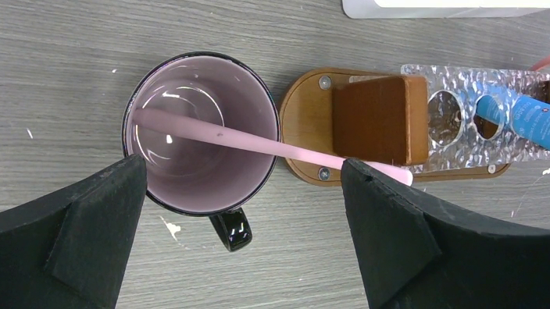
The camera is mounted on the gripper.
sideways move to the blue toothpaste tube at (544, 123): right 23.2 centimetres
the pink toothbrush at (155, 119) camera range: 20.7 centimetres
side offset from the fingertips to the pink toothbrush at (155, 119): left 5.5 centimetres
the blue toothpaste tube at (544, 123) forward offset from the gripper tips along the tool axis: 8.4 centimetres
